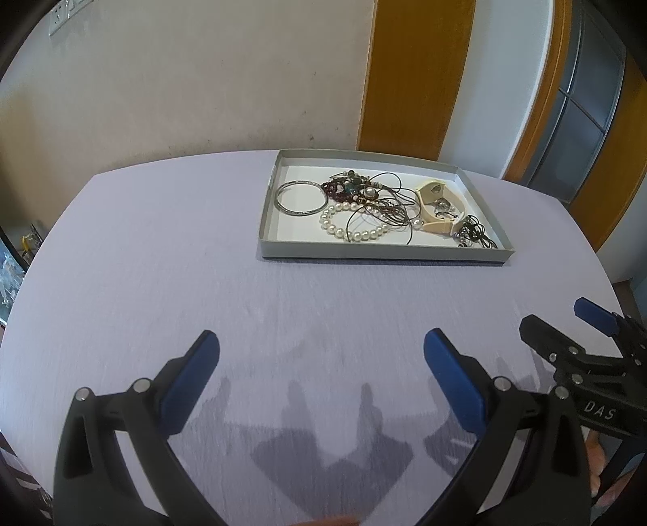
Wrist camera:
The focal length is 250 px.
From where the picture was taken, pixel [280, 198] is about 0.31 metres away.
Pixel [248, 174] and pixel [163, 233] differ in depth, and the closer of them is pixel [163, 233].
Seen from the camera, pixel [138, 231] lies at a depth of 0.26 metres.
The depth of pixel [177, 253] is 0.25 metres.
